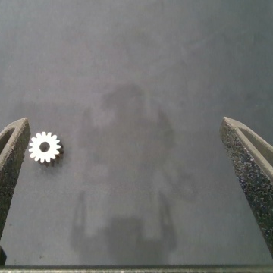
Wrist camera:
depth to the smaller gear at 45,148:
0.328 m
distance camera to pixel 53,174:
0.331 m
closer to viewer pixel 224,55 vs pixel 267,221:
pixel 267,221
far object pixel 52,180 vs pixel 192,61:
pixel 192,61
